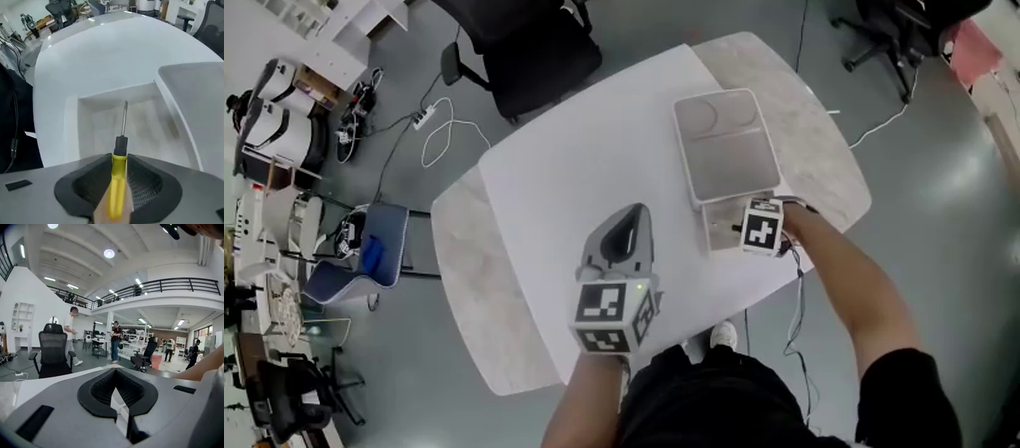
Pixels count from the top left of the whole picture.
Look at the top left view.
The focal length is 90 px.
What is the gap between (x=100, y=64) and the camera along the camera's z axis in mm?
242

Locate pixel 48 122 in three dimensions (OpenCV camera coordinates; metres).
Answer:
(-0.144, 0.024, 0.192)

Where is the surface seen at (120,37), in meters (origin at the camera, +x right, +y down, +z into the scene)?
(0.027, -0.280, 0.294)

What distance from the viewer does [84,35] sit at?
335 mm

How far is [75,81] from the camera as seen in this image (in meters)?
0.227

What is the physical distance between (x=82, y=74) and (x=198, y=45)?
49.1cm

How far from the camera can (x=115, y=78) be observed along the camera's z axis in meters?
0.217

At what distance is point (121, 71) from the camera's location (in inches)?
8.80

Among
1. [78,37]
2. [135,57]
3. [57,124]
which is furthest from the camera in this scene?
[78,37]

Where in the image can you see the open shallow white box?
[71,116]

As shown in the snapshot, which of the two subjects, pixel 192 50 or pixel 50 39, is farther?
pixel 50 39

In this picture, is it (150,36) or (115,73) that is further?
(150,36)

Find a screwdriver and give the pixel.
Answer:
(119,177)

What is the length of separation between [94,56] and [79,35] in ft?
0.705

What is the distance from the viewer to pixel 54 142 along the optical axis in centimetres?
17.4

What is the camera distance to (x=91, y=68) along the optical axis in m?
0.240

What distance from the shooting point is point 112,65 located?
0.770 feet

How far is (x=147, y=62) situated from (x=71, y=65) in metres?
0.223

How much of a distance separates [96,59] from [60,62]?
130 mm
